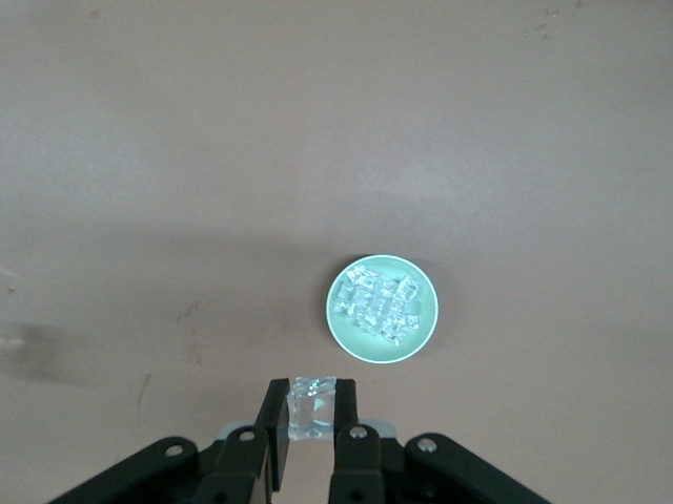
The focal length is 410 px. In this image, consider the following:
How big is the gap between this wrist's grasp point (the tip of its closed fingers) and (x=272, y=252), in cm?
39.1

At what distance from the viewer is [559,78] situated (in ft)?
1.650

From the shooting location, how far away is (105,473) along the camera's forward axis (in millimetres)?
100

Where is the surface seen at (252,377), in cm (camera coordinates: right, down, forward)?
(-11.9, 17.1, 56.1)

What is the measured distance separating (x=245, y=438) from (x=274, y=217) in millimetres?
438

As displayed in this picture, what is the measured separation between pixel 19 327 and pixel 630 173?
33.37 inches

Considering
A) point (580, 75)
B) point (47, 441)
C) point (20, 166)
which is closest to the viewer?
point (580, 75)

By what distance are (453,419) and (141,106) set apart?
1.943ft

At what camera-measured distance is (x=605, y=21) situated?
1.620ft

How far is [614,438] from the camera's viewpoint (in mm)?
547

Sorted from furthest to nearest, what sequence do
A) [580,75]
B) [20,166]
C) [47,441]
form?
[47,441], [20,166], [580,75]

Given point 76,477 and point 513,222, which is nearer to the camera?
point 513,222

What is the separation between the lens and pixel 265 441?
4.50 inches

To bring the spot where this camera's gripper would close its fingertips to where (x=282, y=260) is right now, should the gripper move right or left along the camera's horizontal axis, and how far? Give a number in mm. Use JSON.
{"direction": "left", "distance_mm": 64}

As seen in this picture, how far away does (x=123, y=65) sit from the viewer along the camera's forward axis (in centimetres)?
52.5

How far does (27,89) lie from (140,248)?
0.834ft

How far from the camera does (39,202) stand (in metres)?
0.549

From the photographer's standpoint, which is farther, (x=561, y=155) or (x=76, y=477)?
(x=76, y=477)

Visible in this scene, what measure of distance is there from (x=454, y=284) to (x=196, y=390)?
38.4 cm

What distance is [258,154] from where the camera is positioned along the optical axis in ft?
1.737

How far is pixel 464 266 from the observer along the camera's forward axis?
53.3cm

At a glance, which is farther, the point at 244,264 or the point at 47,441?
the point at 47,441

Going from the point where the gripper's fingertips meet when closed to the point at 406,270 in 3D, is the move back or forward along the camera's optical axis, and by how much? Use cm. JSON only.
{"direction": "forward", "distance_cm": 34.7}

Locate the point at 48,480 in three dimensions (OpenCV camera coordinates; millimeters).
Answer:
(-424, 332, 591)

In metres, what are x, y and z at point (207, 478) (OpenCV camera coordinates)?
(-0.030, 0.051, 0.092)

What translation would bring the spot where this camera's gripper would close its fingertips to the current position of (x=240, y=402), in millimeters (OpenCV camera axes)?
(-127, 148, 401)

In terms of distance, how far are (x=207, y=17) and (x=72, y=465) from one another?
25.74 inches
